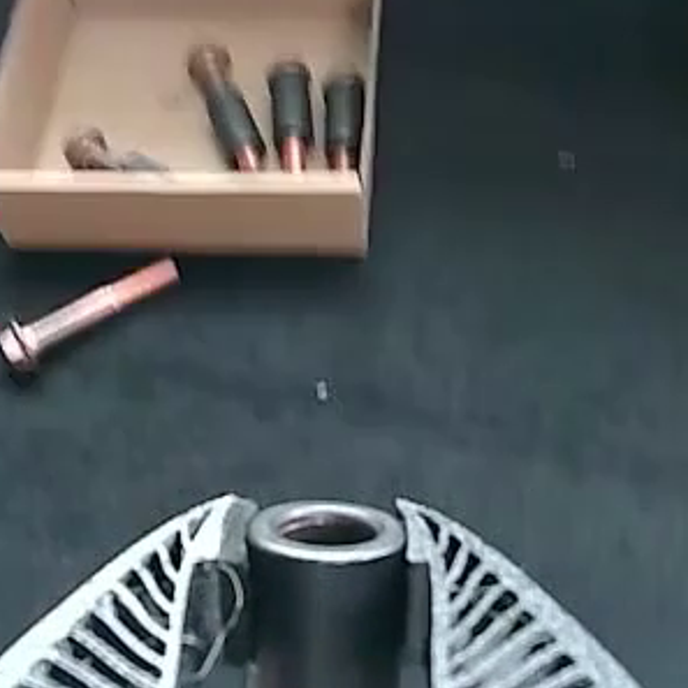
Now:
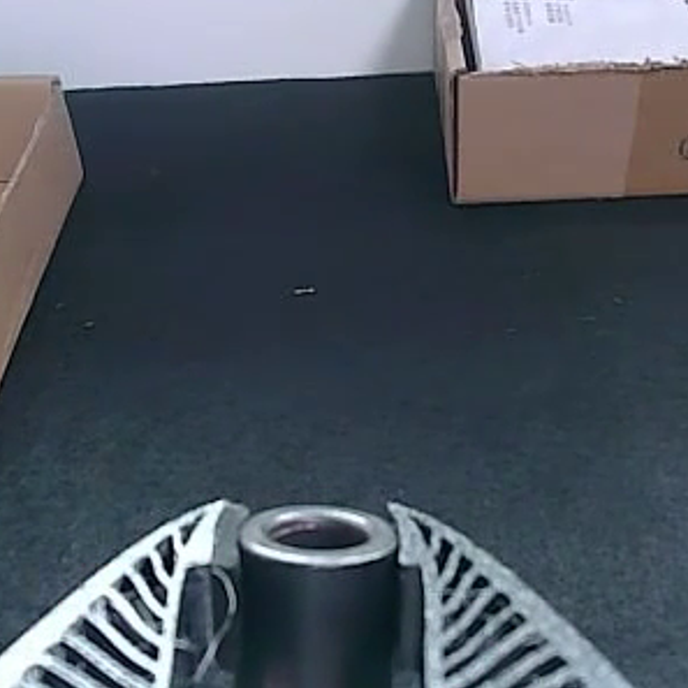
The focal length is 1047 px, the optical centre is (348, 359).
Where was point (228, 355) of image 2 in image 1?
[489, 207]
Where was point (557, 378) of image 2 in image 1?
out of view
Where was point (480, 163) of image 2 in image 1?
out of view
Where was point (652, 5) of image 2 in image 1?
out of view
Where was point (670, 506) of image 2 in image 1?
out of view
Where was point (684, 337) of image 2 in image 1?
out of view
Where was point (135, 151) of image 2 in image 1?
out of view
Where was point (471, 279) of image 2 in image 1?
out of view
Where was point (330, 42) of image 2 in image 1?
out of view
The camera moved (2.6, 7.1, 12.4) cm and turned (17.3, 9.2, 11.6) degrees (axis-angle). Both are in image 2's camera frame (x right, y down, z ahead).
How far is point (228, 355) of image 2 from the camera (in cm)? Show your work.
In image 1: (489, 207)
Lens distortion: small
With the camera's turn undone = (489, 207) rotated by (-17.3, -9.2, -11.6) degrees = (319, 516)
Parallax in y = 516 - 355 = 161 px
Pixels from centre = 516 - 359 = 157 px
Depth = (focal length * move down - pixels from centre * move ahead) / parallax = (1047 * 7.1 - 157 * 12.4) / 161 = (7433.7 - 1946.8) / 161 = 5486.9 / 161 = 34.1 cm
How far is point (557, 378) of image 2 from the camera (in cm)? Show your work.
In image 1: out of view, so can't triangulate
Depth by eye ≈ 31.8 cm
